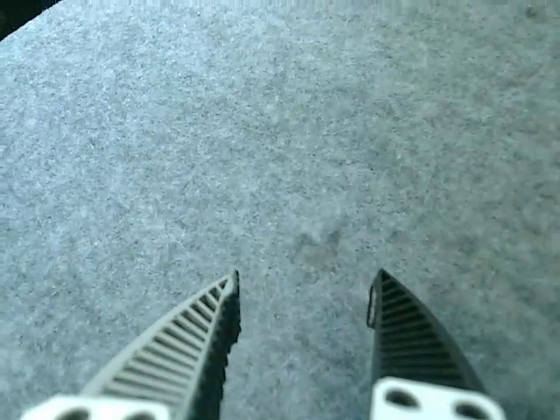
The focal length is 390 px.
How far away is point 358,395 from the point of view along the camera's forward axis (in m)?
0.157

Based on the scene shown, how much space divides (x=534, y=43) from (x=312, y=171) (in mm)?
136

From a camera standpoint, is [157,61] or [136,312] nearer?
[136,312]

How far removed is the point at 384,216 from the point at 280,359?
79mm

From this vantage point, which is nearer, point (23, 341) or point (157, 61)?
point (23, 341)

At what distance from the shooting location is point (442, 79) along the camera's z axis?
20.8 cm

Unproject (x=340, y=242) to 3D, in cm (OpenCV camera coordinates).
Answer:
(2.9, 1.4, 18.3)

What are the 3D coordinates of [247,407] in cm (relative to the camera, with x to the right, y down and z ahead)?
(-1.3, 8.0, 16.2)

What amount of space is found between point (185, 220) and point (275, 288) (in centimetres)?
6.1

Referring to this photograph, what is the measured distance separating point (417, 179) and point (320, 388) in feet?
0.339

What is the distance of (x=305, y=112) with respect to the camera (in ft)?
0.711

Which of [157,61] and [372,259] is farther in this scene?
[157,61]

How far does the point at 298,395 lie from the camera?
16.1 cm

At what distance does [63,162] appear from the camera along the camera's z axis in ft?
0.780

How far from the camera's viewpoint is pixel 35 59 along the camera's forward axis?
284 millimetres

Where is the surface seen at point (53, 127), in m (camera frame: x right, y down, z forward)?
(-0.143, -0.054, 0.252)

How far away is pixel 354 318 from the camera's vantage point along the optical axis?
0.553ft

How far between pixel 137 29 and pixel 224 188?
0.151 meters

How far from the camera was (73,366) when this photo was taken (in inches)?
7.26

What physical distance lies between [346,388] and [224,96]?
0.169m

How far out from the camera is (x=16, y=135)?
25.5 centimetres
